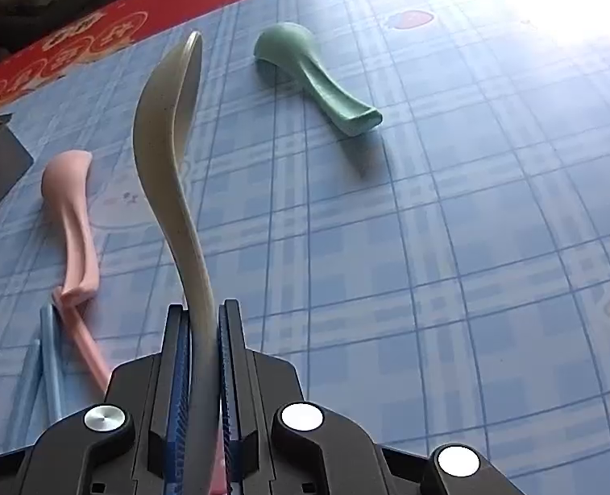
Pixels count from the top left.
Find the depth of point [371, 220]. Reply in plain English.
About 7.2 inches.
Quick one: depth of point [548, 466]? Reply in plain English.
Roughly 4.3 inches from the viewpoint.
Is point [322, 301] more distant from the camera than 3 inches?
Yep.
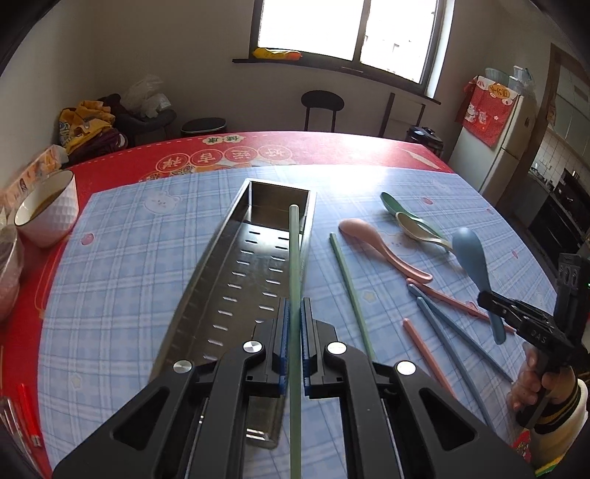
Find the depth of point [198, 307]. Reply in plain English.
About 7.4 inches.
Quick one: depth of point [111, 280]? Reply in plain English.
Roughly 8.0 inches from the viewpoint.
Is point [113, 286] more distant from the camera than 5.1 inches?
Yep.
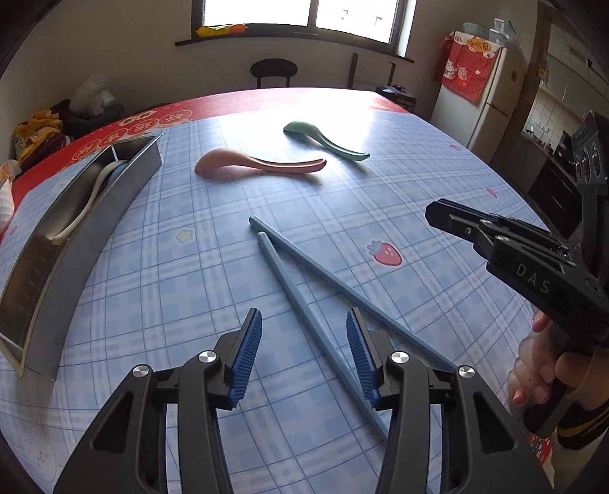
Find the depth of point [332, 390]. Reply in plain English.
About 4.5 inches.
Quick one: depth of point [292, 332]? Reply in plain English.
Roughly 5.4 inches from the viewpoint.
Is point [491, 347] more distant from the camera than 10 inches?
Nope.
